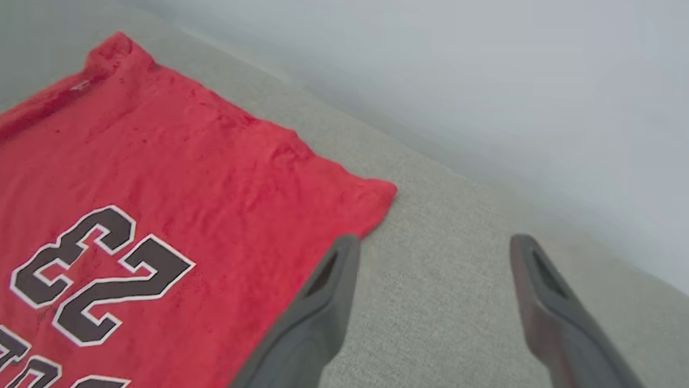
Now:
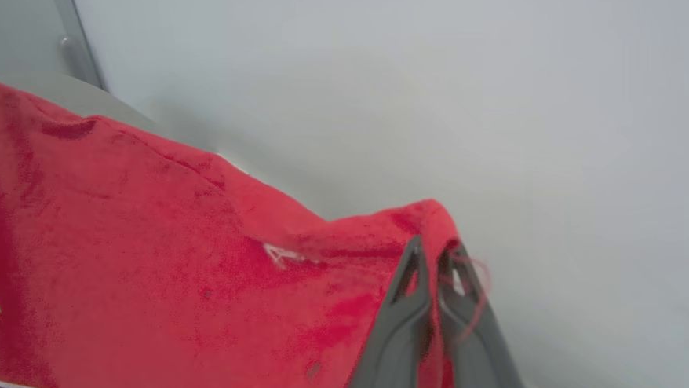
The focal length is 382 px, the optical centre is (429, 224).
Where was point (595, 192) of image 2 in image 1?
[580, 7]
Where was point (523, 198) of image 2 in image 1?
[508, 26]
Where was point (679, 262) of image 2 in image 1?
[663, 78]
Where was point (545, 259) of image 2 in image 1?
[532, 95]
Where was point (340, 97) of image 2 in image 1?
out of view
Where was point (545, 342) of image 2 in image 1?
[533, 186]
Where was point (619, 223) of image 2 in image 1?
[604, 41]
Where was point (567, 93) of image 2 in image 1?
out of view
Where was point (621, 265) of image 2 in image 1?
[605, 89]
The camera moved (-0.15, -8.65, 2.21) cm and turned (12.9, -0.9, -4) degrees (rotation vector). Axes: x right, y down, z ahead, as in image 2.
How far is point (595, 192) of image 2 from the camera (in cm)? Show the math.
In image 1: (580, 7)
Lens distortion: small
With the camera's turn undone = (580, 7) rotated by (-12.9, 0.9, 4) degrees = (584, 118)
Disparity in y = 118 - 192 = -74 px
Pixels from centre = 118 - 224 = -106 px
Depth = (focal length * move down - pixels from centre * move ahead) / disparity = (382 * (-8.65) - (-106) * 2.21) / (-74) = (-3304.3 - (-234.26)) / (-74) = -3070.04 / (-74) = 41.5 cm
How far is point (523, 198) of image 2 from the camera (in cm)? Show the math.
In image 1: (508, 26)
Lens distortion: small
With the camera's turn undone = (508, 26) rotated by (-12.9, 0.9, 4) degrees = (517, 130)
Disparity in y = 130 - 198 = -68 px
Pixels from centre = 130 - 224 = -94 px
Depth = (focal length * move down - pixels from centre * move ahead) / disparity = (382 * (-8.65) - (-94) * 2.21) / (-68) = (-3304.3 - (-207.74)) / (-68) = -3096.56 / (-68) = 45.5 cm
